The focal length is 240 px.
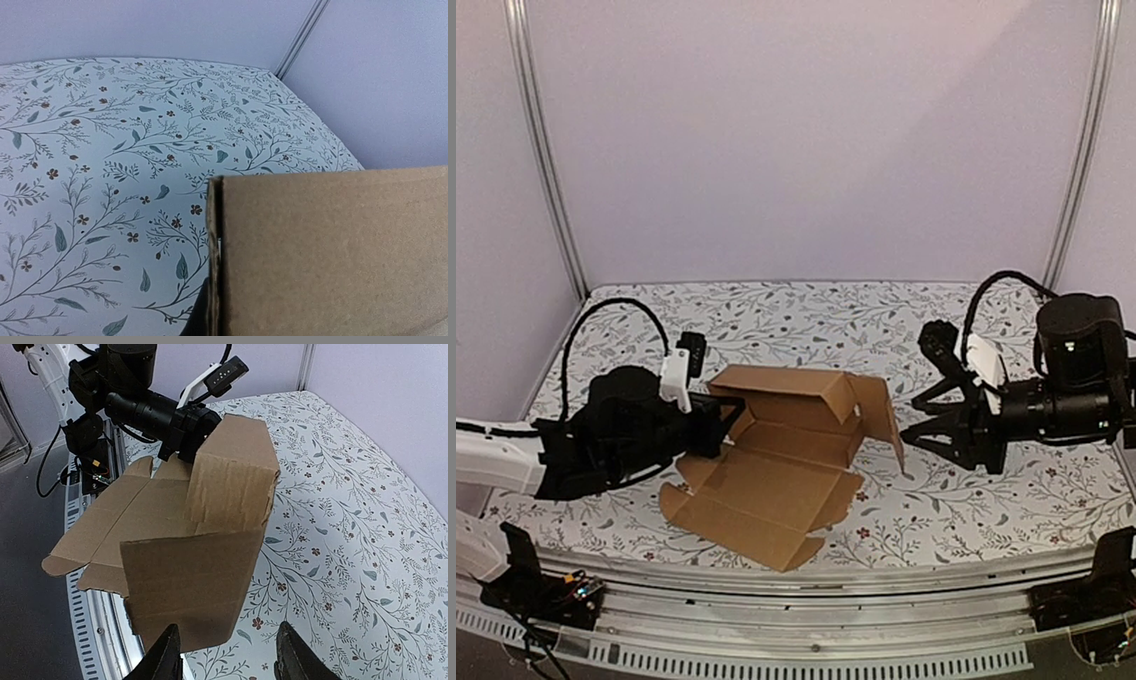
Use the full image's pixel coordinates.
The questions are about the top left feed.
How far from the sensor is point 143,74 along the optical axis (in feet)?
1.58

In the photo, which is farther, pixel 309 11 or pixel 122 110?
pixel 309 11

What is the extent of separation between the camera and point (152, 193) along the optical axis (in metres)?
0.30

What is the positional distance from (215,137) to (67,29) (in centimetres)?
40.0

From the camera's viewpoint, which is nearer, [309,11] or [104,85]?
[104,85]

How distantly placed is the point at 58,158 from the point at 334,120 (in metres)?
0.76

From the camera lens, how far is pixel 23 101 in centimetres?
30.1

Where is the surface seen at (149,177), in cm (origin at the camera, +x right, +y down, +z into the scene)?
(-9.9, 1.7, 31.7)

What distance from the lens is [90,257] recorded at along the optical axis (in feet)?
0.71

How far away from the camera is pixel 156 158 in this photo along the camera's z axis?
343 millimetres

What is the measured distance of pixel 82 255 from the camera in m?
0.21

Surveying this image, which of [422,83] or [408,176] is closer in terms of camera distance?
[408,176]

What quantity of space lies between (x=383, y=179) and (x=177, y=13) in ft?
1.94

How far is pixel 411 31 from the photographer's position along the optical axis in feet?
1.50

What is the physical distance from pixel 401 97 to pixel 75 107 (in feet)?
2.59

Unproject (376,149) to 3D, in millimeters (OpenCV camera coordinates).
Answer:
(471, -44, 621)

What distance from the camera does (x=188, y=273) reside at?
0.25 m

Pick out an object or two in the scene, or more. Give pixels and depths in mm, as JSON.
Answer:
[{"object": "cardboard", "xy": [328, 252], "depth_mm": 49}]
